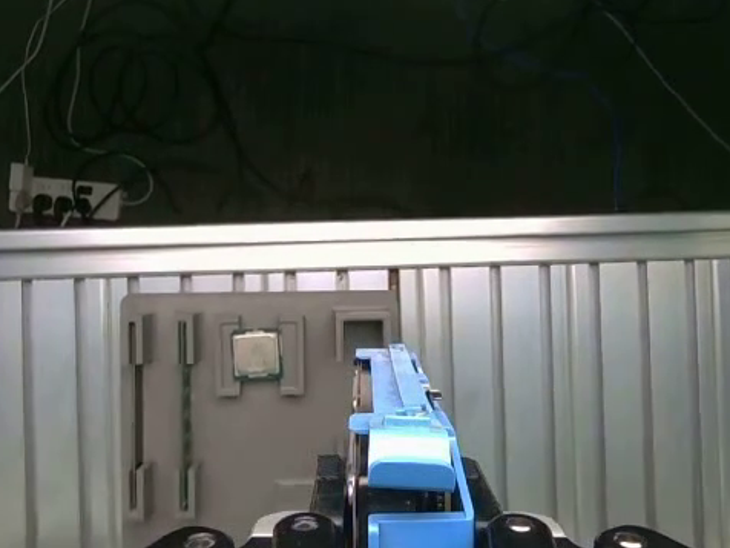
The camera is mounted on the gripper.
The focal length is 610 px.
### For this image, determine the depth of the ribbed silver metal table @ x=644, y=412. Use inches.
The z-distance from the camera to the ribbed silver metal table @ x=644, y=412 is 19.0 inches.

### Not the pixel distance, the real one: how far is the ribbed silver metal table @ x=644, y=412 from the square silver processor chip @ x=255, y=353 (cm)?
The distance from the ribbed silver metal table @ x=644, y=412 to the square silver processor chip @ x=255, y=353 is 31.0 centimeters.

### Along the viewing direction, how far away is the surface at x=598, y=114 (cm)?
Seen from the camera, the surface at x=598, y=114 lies at a depth of 131.3 centimeters.

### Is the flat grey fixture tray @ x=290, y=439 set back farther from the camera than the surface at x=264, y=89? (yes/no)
no

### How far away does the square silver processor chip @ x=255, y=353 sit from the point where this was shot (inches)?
Relative to the camera, the square silver processor chip @ x=255, y=353 sits at a depth of 17.6 inches.

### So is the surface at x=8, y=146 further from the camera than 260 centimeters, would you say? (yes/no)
no

